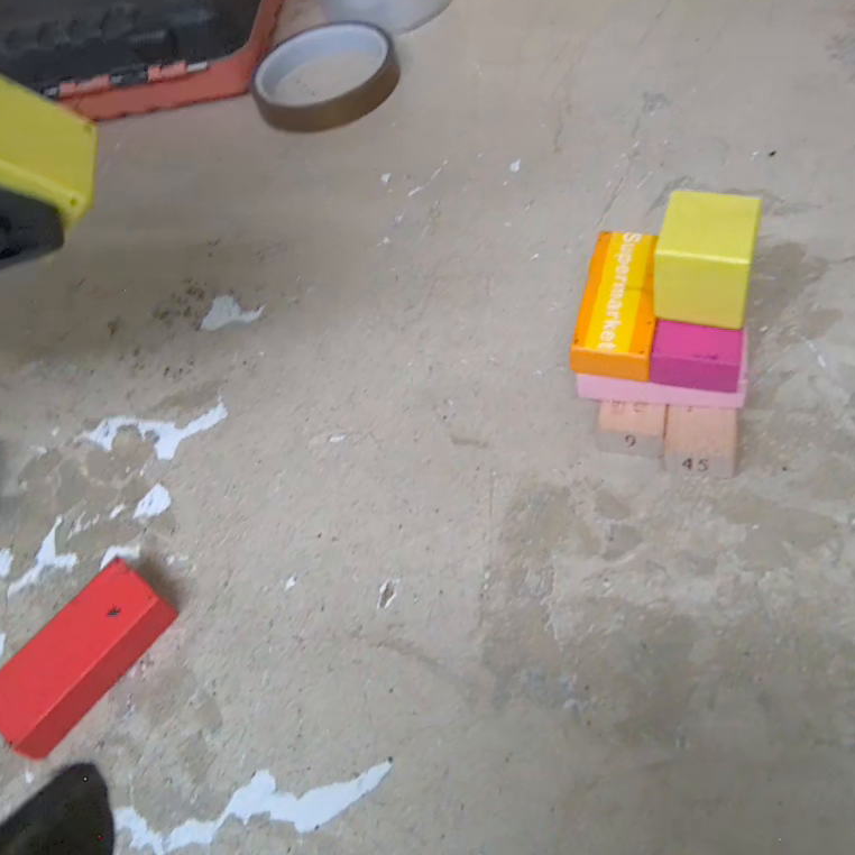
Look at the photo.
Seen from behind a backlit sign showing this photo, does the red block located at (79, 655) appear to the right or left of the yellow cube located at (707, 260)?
right

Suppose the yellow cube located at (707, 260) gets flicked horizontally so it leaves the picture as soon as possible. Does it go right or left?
right

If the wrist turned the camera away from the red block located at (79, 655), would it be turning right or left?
right

